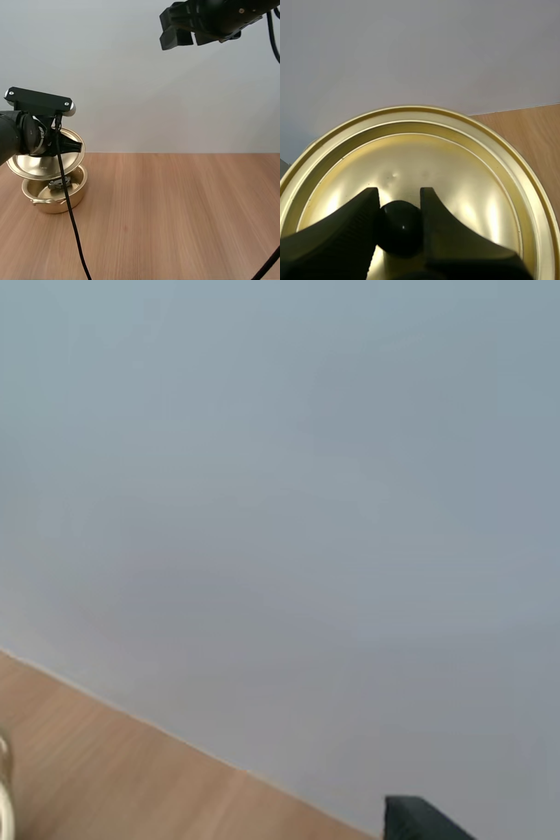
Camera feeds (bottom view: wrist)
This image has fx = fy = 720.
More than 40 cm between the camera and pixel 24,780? Yes.
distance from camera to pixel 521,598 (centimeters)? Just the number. 38.2
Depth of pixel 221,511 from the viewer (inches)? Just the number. 17.8
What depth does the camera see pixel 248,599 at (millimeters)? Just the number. 487
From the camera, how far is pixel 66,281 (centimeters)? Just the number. 40.8
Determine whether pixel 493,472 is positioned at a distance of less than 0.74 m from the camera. Yes.
